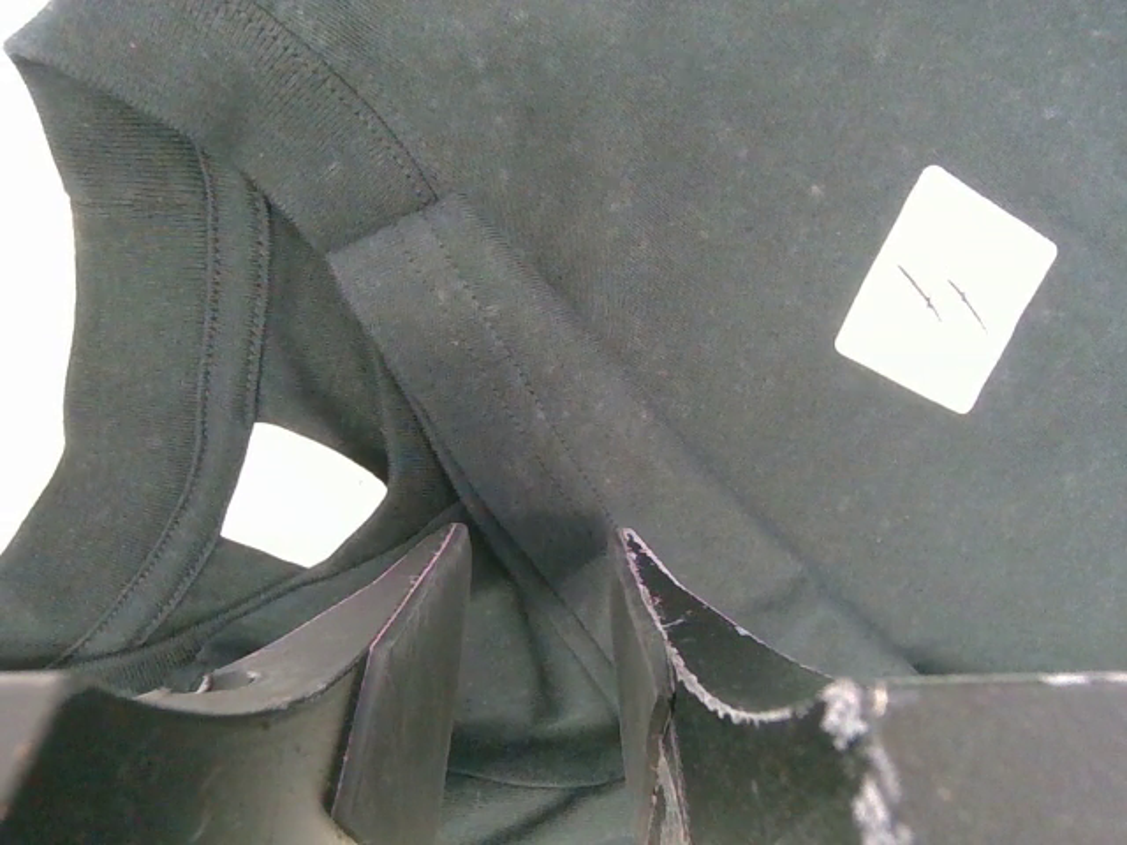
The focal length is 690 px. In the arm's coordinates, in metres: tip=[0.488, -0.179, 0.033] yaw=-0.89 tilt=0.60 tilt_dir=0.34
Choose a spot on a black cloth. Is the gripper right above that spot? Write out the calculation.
Black cloth: at (534, 254)
Going straight down, the gripper lands at: (528, 520)
Offset right in the picture ~ 0.003 m
Offset up in the picture ~ 0.059 m
Picture right, in the arm's axes = (cos(yaw), sin(yaw)) = (cos(-0.89), sin(-0.89)) = (0.629, -0.777)
Picture up, in the arm's axes = (-sin(yaw), cos(yaw)) = (0.777, 0.629)
Move = offset right * picture right + offset up * picture up = 0.003 * (0.629, -0.777) + 0.059 * (0.777, 0.629) = (0.048, 0.035) m
Goal = tip + move = (0.488, -0.179) + (0.048, 0.035) = (0.536, -0.144) m
Length of the move = sqrt(0.048**2 + 0.035**2) = 0.059 m
Lined up (within 0.02 m)? 0.059 >= 0.02, so no
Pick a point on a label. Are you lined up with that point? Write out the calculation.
Label: at (957, 273)
Going straight down, the gripper lands at: (528, 520)
Offset right in the picture ~ 0.112 m
Offset up in the picture ~ 0.056 m
Picture right, in the arm's axes = (cos(yaw), sin(yaw)) = (cos(-0.89), sin(-0.89)) = (0.629, -0.777)
Picture up, in the arm's axes = (-sin(yaw), cos(yaw)) = (0.777, 0.629)
Move = offset right * picture right + offset up * picture up = 0.112 * (0.629, -0.777) + 0.056 * (0.777, 0.629) = (0.114, -0.052) m
Goal = tip + move = (0.488, -0.179) + (0.114, -0.052) = (0.602, -0.231) m
Length of the move = sqrt(0.114**2 + (-0.052)**2) = 0.125 m
Lined up (within 0.02 m)? 0.125 >= 0.02, so no
